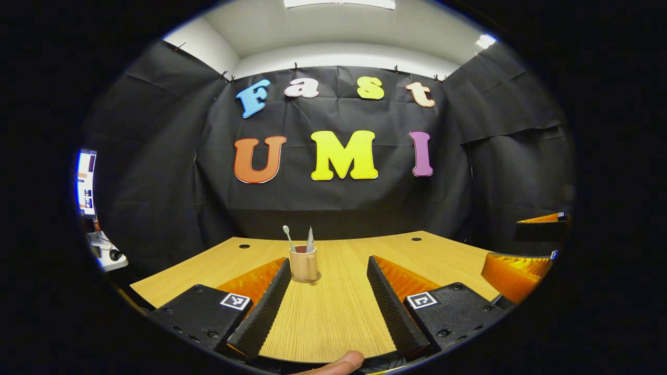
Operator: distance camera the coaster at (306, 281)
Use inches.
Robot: 15.1
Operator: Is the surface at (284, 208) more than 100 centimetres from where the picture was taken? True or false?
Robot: false
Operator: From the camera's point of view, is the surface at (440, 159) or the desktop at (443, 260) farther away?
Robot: surface at (440, 159)
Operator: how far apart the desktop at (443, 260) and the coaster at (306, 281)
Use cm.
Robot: 45.6
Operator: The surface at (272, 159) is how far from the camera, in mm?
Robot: 802
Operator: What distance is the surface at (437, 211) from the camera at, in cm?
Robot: 81.4
